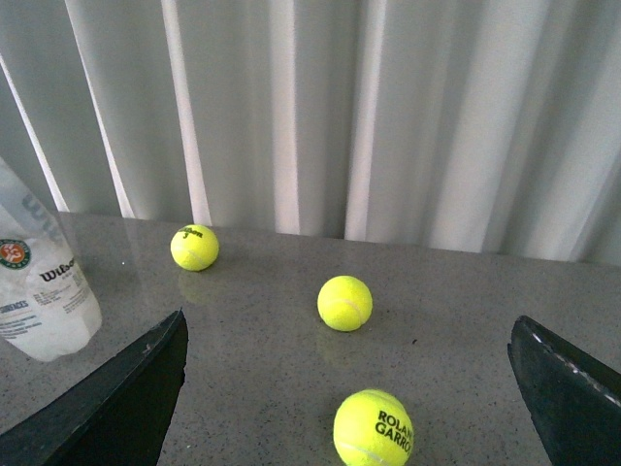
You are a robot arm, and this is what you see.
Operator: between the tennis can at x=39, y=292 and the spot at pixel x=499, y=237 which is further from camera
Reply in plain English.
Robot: the spot at pixel x=499, y=237
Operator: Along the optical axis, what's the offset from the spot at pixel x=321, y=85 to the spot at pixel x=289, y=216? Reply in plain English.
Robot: 117 mm, approximately.
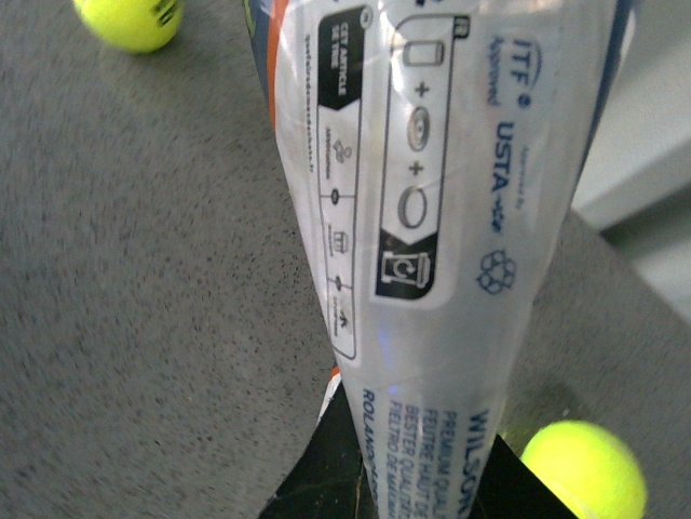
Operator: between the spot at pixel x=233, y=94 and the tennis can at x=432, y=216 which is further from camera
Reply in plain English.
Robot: the spot at pixel x=233, y=94
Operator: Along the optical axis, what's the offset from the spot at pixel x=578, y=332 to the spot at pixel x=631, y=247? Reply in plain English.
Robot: 53 mm, approximately.
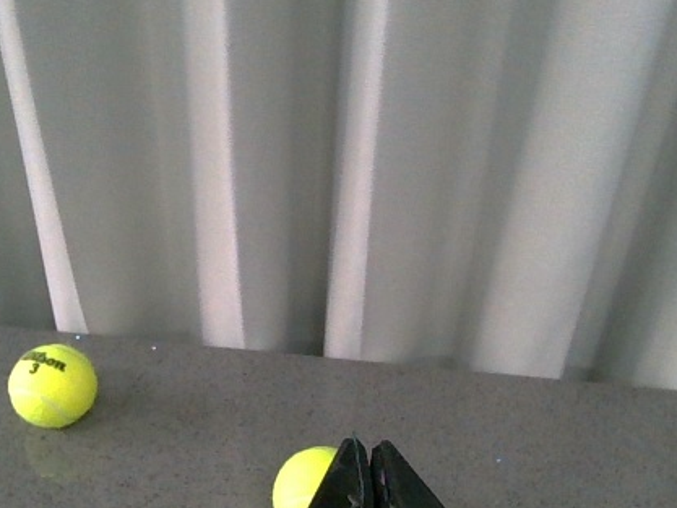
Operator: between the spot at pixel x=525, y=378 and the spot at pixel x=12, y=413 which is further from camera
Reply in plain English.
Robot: the spot at pixel x=525, y=378
